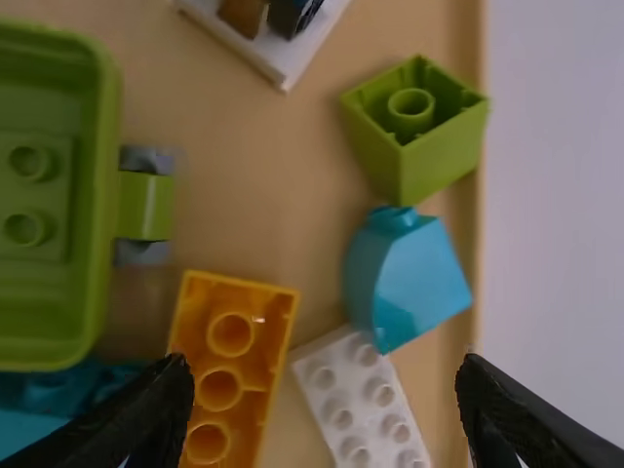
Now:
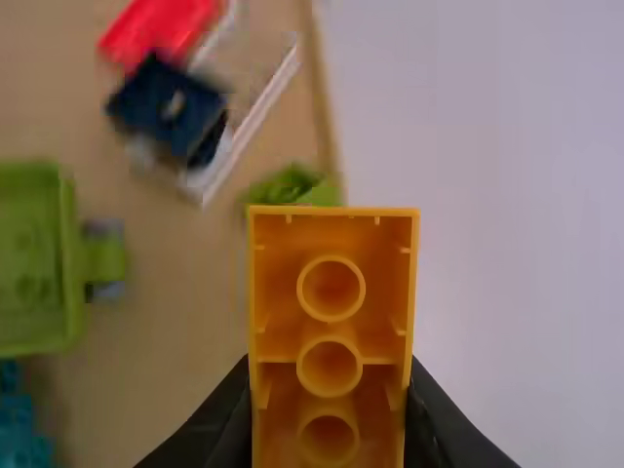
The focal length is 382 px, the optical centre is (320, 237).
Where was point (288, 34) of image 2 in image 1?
out of view
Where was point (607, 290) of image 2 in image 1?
out of view
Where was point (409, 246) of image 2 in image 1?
moved
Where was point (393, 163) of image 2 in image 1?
[517, 86]
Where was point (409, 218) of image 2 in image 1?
moved
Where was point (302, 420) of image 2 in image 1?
moved
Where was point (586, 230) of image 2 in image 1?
out of view
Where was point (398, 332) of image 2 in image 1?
moved
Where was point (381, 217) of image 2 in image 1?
moved
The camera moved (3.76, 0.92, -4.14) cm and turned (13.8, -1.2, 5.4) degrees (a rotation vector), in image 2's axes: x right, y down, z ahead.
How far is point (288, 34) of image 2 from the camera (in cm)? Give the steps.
Same point in image 1: out of view, so can't triangulate
Depth by eye ~ 18.3 cm
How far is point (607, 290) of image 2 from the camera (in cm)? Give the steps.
Same point in image 1: out of view, so can't triangulate
Depth by eye ~ 21.2 cm
